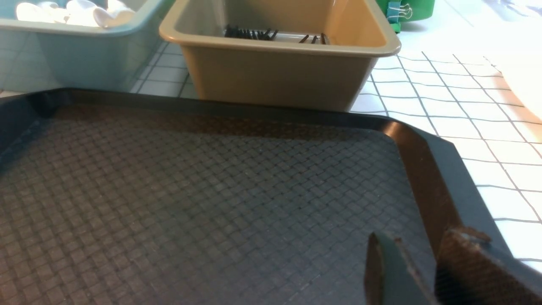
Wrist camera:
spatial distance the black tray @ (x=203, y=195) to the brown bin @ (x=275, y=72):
0.146 m
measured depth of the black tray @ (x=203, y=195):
0.322 m
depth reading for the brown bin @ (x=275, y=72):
0.385 m
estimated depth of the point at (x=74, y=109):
0.411 m
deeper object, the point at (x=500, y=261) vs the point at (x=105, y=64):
the point at (x=105, y=64)
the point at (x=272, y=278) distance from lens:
0.265 m
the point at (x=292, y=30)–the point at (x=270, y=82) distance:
0.251 m
